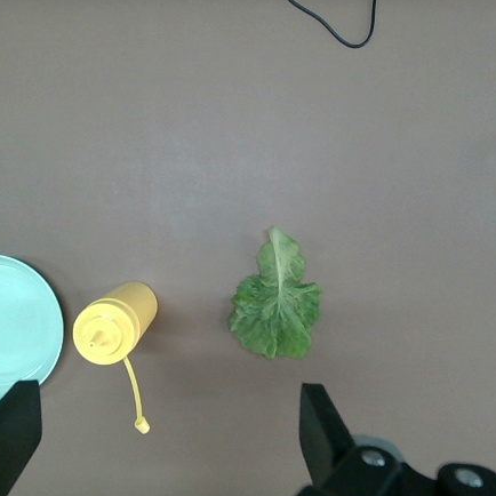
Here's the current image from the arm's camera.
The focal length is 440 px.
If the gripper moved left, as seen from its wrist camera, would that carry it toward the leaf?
No
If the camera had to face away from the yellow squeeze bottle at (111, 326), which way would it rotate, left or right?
Right
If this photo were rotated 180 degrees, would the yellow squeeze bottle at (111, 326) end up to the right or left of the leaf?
Right
